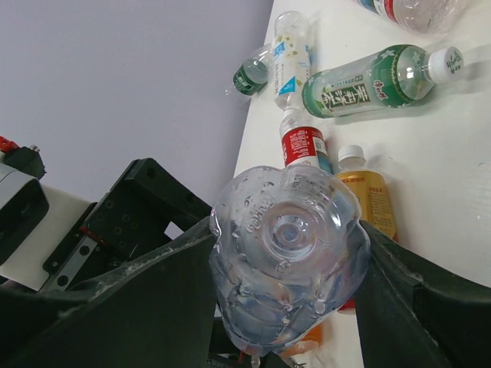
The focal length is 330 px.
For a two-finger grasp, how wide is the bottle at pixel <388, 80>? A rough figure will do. 6 centimeters.
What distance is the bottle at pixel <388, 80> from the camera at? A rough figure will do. 33 centimeters.
